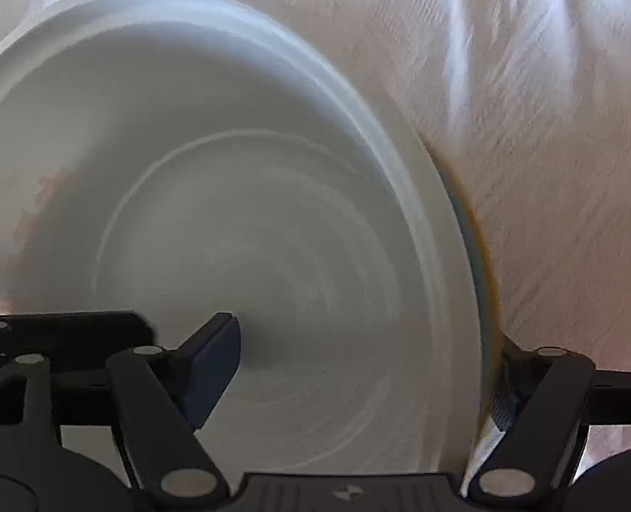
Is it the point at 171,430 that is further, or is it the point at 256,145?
the point at 256,145

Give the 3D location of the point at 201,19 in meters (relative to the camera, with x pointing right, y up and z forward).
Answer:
(-0.023, 0.045, 0.095)

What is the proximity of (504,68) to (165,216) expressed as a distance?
0.458ft

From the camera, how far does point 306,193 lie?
5.18 inches

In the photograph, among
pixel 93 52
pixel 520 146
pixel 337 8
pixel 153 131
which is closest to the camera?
pixel 93 52

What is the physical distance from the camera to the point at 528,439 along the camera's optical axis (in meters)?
0.065

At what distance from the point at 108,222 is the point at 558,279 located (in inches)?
5.75

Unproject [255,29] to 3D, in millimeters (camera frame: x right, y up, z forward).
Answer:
(-11, 40, 90)

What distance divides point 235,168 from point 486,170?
0.098m

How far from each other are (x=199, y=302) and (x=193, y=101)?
56 millimetres

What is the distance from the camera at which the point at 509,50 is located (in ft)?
0.633

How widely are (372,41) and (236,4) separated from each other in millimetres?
149

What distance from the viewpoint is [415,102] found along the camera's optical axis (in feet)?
0.678

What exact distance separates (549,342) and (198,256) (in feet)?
0.388

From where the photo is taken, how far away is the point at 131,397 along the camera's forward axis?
0.077 meters

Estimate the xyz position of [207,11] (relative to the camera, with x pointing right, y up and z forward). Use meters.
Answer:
(-0.021, 0.045, 0.092)

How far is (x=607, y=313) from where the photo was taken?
0.536ft

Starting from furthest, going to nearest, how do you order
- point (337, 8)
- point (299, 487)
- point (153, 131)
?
point (337, 8) → point (153, 131) → point (299, 487)

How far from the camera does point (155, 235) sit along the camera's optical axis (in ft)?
0.488

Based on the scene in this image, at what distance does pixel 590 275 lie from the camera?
16.8cm

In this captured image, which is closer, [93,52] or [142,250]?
[93,52]

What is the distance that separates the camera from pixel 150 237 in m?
0.149
